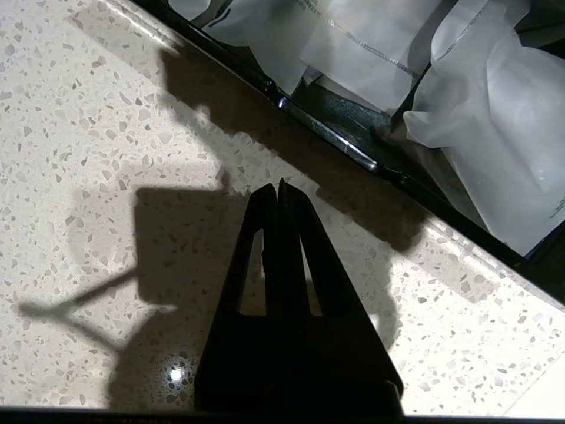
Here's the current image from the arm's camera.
**How far does the spot at (423, 294) lie from the point of view of this shot in cm?**
18.3 centimeters

**what is distance between the spot at (423, 294) and the spot at (499, 318)
Give it in cm.**
3.7 centimeters

**Calculate the distance from the spot at (366, 226) to the spot at (92, 230). Give it in cm.**
12.6 centimeters

**What is the distance between the camera and the spot at (81, 320) in cm?**
17.8 centimeters

**So how far away from us is the spot at (499, 318) in this picture in cm?**
18.6 centimeters

**Looking at this photo, what's the depth of the spot at (92, 230) in cm?**
17.1 centimeters

